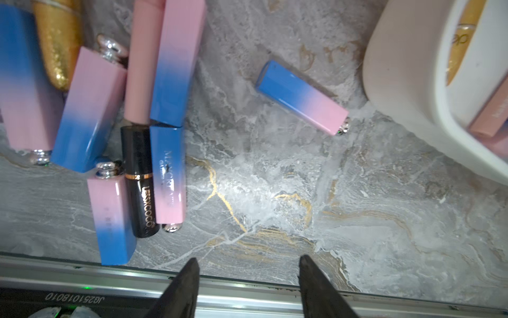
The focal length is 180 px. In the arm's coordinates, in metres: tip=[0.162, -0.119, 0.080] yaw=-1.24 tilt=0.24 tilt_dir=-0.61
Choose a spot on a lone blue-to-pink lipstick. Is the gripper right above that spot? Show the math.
Lone blue-to-pink lipstick: at (301, 97)
Going straight down, the gripper lands at: (234, 197)
Gap right in the image ≈ 0.046 m
Gap up in the image ≈ 0.079 m
Image right, in the arm's axes = (cos(yaw), sin(yaw)) = (cos(-1.24), sin(-1.24)) = (0.325, -0.946)
Image up, in the arm's axes = (-sin(yaw), cos(yaw)) = (0.946, 0.325)
Move = gap right × image right + gap up × image up = 0.046 × (0.325, -0.946) + 0.079 × (0.946, 0.325) = (0.090, -0.018) m
New position = tip + move = (0.162, -0.119) + (0.090, -0.018) = (0.252, -0.137) m
Length of the move = √(0.090² + (-0.018)²) = 0.092 m
Lined up (within 0.02 m)? 0.092 ≥ 0.02, so no
